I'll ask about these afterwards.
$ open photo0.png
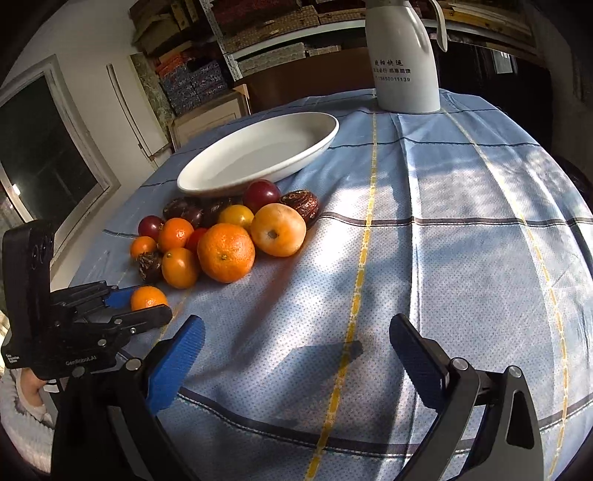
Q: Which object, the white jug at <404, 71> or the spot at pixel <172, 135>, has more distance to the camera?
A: the spot at pixel <172, 135>
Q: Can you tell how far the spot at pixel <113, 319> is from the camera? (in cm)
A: 12.7 cm
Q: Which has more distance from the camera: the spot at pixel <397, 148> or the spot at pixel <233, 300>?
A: the spot at pixel <397, 148>
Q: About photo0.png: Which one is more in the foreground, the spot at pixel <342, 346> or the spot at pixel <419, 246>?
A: the spot at pixel <342, 346>
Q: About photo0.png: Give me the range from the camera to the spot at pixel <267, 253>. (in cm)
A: 17.9 cm
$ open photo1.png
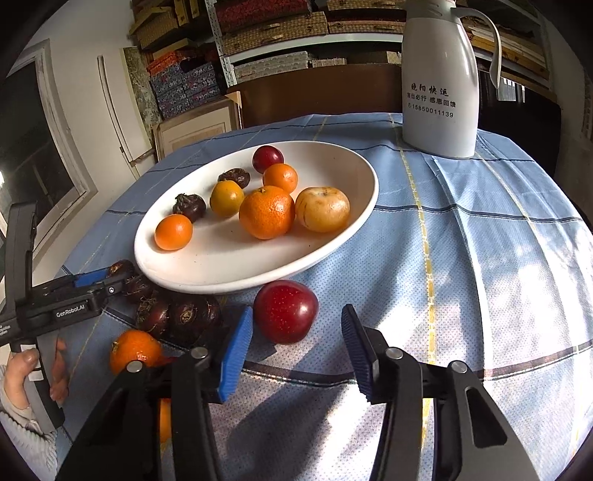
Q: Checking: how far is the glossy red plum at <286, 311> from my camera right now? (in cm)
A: 12.0 cm
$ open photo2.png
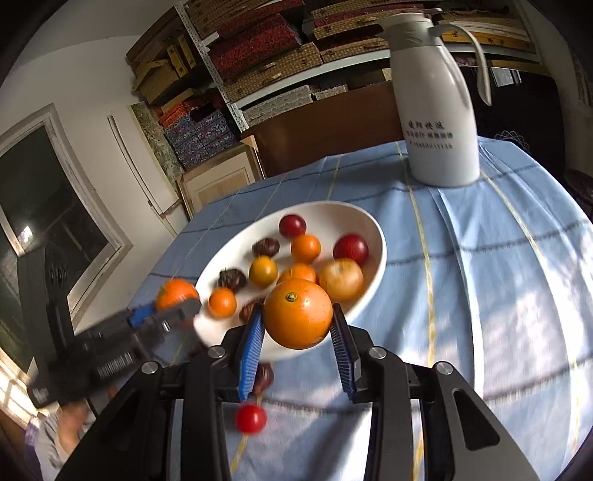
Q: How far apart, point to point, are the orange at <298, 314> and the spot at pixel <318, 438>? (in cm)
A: 12.8 cm
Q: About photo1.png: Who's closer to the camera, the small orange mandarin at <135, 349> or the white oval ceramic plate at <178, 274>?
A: the small orange mandarin
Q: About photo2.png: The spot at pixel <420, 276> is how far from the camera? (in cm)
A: 21.6 cm
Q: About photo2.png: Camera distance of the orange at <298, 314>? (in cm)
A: 9.8 cm
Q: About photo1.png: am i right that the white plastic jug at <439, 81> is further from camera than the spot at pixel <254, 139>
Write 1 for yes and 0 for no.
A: 0
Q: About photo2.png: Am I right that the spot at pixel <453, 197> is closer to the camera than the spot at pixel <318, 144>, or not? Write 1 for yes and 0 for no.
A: 1
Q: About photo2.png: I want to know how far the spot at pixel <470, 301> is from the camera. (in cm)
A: 16.8 cm
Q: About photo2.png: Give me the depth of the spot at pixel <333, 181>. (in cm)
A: 47.4 cm
